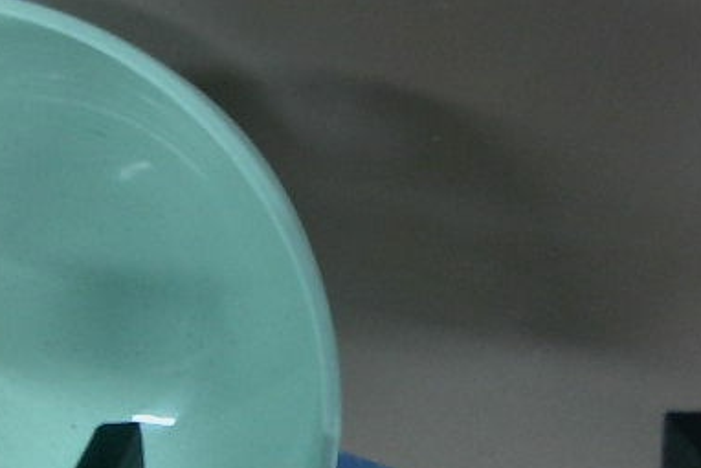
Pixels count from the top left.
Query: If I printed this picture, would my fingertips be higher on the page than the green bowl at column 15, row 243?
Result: no
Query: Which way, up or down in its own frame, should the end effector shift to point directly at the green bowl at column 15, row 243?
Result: up
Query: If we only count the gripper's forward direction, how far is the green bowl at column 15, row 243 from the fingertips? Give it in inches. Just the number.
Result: 2.2
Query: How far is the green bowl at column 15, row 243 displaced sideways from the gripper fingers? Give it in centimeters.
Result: left: 9.2
